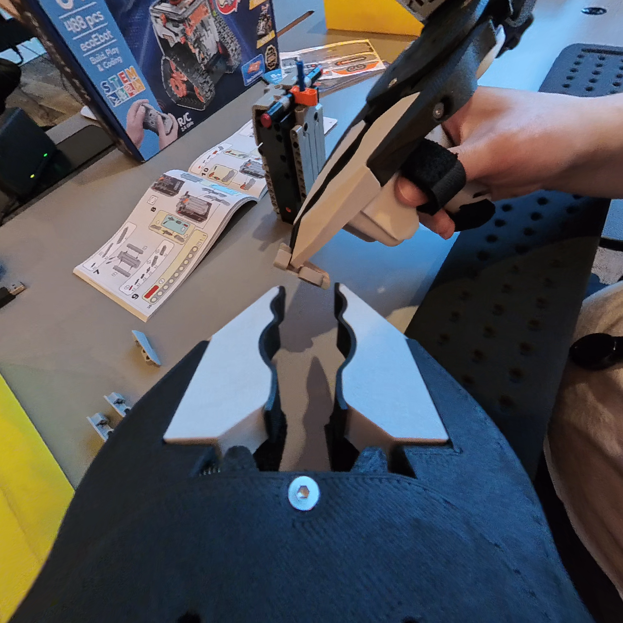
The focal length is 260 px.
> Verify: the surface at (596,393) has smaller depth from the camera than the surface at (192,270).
Yes
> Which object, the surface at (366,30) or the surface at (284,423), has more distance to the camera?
The surface at (366,30)
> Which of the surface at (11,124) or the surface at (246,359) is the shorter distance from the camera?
The surface at (246,359)
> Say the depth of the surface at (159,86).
343 mm
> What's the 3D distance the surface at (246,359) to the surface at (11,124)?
541 mm
